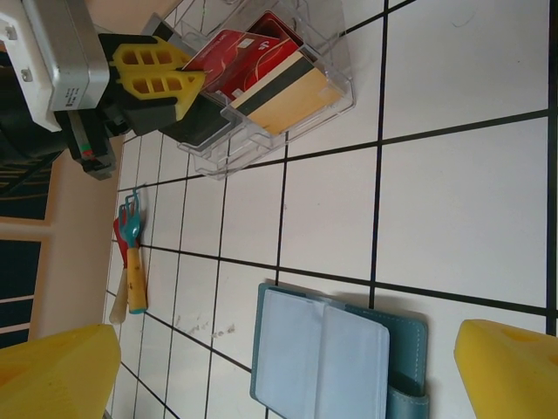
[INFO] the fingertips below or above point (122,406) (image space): above
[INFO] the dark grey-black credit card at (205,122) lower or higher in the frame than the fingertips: higher
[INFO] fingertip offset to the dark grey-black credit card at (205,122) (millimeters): left by 76, then up by 1, then forward by 275
